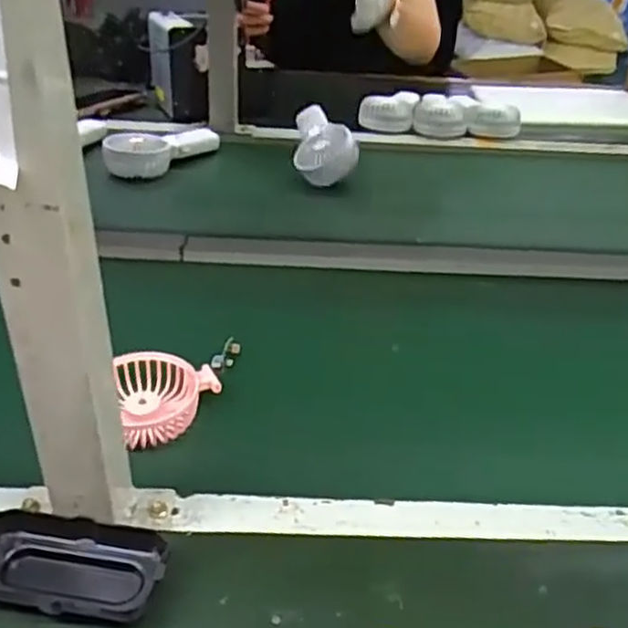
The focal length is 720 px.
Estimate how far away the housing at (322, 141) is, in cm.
103.8
